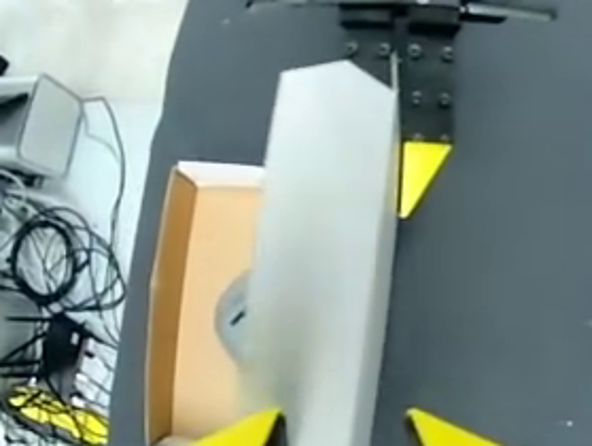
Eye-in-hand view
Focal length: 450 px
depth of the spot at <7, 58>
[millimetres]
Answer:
It's roughly 1351 millimetres from the lens.
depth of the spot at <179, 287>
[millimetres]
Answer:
It's roughly 309 millimetres from the lens.
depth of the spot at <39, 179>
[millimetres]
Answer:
It's roughly 1070 millimetres from the lens.
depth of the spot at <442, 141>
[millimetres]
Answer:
It's roughly 177 millimetres from the lens.
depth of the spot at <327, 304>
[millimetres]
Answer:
It's roughly 144 millimetres from the lens.
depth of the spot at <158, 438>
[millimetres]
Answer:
It's roughly 283 millimetres from the lens.
